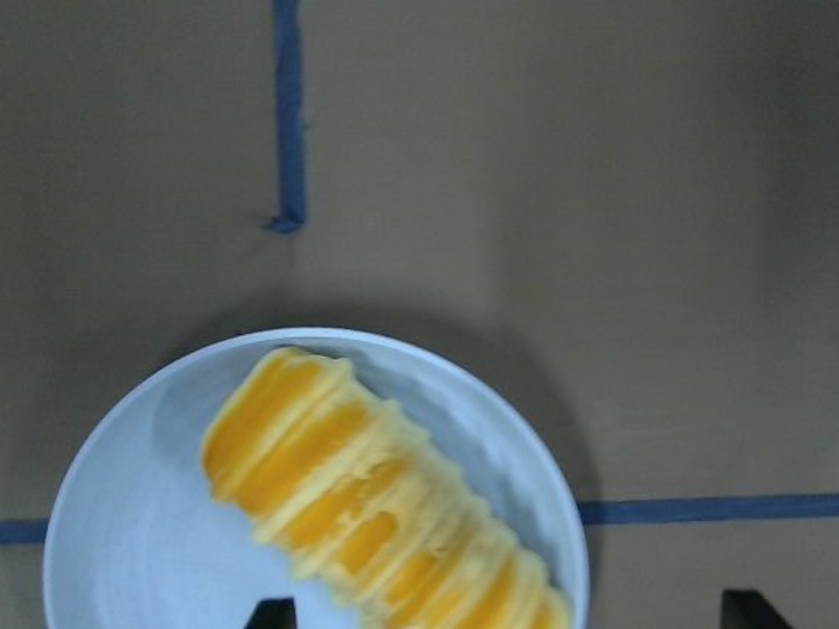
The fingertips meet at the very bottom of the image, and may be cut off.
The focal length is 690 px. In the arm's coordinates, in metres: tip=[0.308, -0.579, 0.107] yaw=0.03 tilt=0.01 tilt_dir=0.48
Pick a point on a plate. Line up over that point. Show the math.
Plate: pixel (158, 575)
Spot straight below the gripper: (484, 491)
Offset right in the picture: about -0.128 m
Offset up in the picture: about -0.035 m
Picture right, in the arm's axes = (cos(yaw), sin(yaw)) = (cos(0.03), sin(0.03)) = (1.000, 0.030)
Picture up, in the arm's axes = (-sin(yaw), cos(yaw)) = (-0.030, 1.000)
Move = offset right * picture right + offset up * picture up = -0.128 * (1.000, 0.030) + (-0.035) * (-0.030, 1.000) = (-0.127, -0.039) m
New position = tip + move = (0.308, -0.579) + (-0.127, -0.039) = (0.181, -0.618) m
Distance to move = sqrt((-0.127)^2 + (-0.039)^2) = 0.133 m
Lined up to begin with (within 0.02 m)? 0.133 >= 0.02, so no
